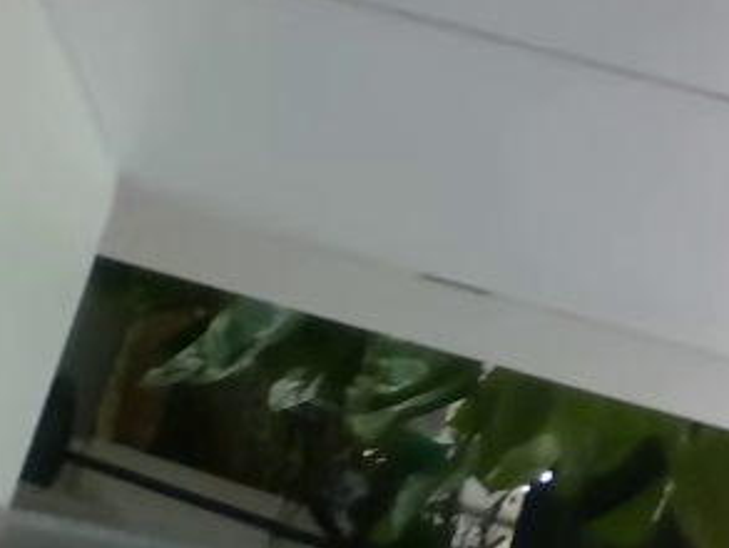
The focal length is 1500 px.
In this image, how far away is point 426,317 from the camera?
1.179 meters

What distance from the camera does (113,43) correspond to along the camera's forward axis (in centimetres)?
75.1

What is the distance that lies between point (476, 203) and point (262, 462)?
383.9 cm

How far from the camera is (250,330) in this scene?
5.647 feet

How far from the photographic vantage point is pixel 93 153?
2.995 ft

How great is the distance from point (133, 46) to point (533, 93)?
0.664 ft

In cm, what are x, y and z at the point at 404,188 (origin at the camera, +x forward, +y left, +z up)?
(86.3, -2.3, 4.9)

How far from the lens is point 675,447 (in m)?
1.885

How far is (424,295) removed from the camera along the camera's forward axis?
1105 mm

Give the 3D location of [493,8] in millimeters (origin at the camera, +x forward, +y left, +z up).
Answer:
(615, -52, 106)

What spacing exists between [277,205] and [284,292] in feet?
0.876

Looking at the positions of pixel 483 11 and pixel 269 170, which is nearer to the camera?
pixel 483 11

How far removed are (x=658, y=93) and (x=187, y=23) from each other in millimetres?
216

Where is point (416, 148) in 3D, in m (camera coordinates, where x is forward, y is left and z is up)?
(0.795, -0.027, 0.066)

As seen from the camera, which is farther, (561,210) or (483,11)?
(561,210)

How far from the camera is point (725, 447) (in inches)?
71.63

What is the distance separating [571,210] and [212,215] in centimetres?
29.5

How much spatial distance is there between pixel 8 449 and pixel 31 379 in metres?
0.046

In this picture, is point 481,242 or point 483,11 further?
point 481,242

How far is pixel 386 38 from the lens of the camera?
2.192 feet

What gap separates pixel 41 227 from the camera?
0.849 metres
